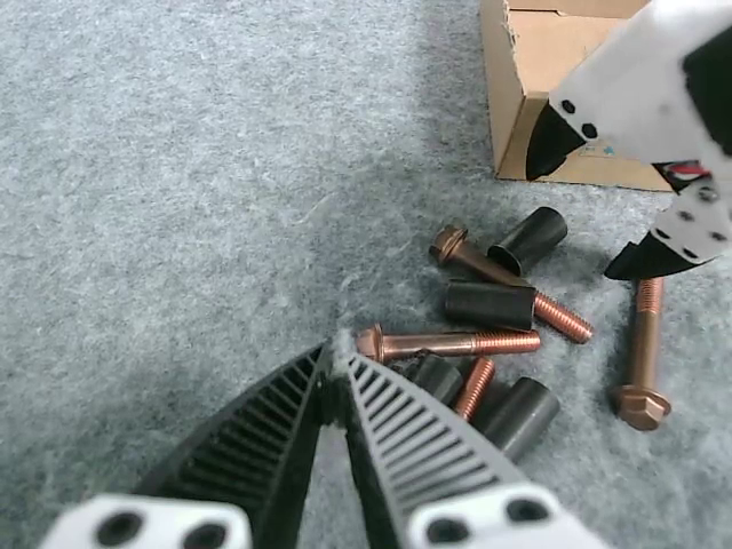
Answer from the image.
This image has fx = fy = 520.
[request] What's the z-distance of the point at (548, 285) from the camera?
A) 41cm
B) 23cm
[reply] B
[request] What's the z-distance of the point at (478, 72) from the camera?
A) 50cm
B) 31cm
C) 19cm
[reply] B
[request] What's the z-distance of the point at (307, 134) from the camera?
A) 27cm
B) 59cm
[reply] A
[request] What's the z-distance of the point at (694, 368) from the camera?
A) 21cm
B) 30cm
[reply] A
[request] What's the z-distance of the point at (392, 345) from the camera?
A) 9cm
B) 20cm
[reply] B
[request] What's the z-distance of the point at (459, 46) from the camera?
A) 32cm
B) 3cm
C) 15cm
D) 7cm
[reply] A
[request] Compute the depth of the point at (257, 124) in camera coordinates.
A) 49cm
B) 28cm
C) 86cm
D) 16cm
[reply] B
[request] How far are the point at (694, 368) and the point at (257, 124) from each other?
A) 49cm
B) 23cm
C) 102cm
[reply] B
